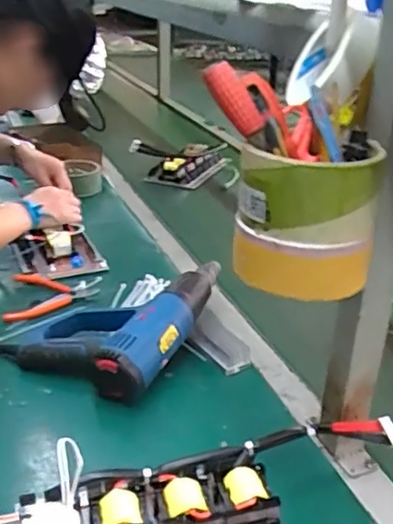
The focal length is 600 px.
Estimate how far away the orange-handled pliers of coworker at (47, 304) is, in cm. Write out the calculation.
Opposite edges: (13, 278), (102, 278)
Physical size ≈ 14.2 cm
Apparent size = 102 - 13 = 89 px
Distance from the camera = focal length · physical size / apparent size = 600 · 14.2 / 89 = 95.7 cm
